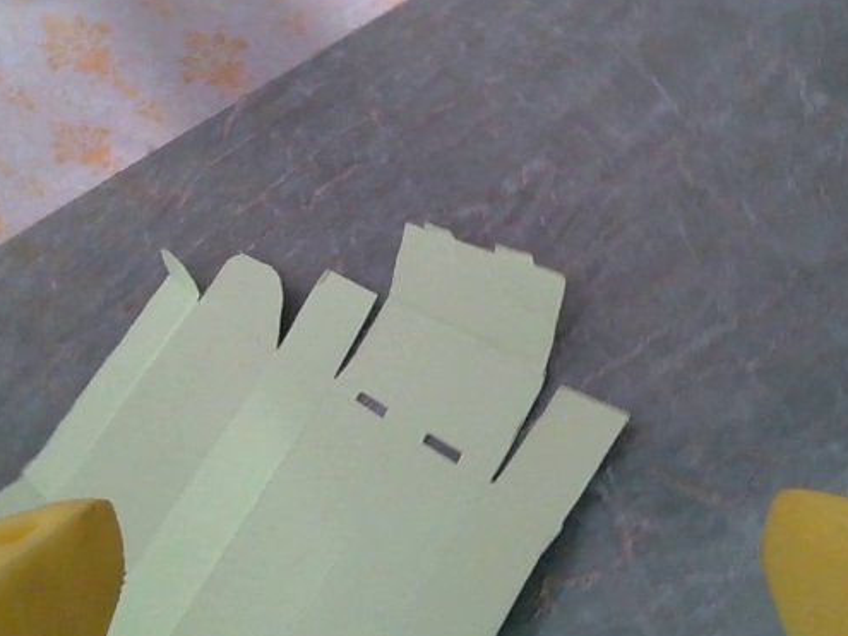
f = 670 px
### Need to align with the doubled pale green card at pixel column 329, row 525: what's my horizontal and vertical correction?
4.5 cm to the left, then 14.5 cm down

### I need the approach-axis distance from the fingertips to the doubled pale green card.
13.6 cm

